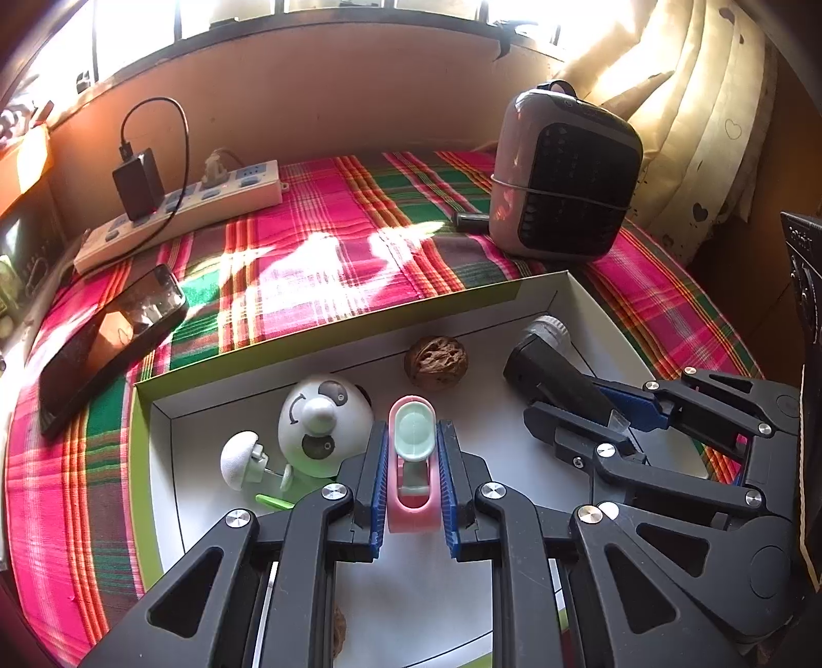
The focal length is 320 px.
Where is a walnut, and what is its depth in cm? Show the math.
Location: (436, 363)
Endpoints: (404, 364), (468, 364)
Apparent size = 468 - 404 = 64 px
Actual size ~ 2.9 cm
Depth = focal length * actual size / apparent size = 320 * 2.9 / 64 = 14.5 cm
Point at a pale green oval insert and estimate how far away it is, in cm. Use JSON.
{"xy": [411, 458], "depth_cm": 10.0}
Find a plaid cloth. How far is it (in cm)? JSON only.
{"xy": [329, 242], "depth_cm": 22.3}
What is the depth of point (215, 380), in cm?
12.3
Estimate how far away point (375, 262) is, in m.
0.211
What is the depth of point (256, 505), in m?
0.112
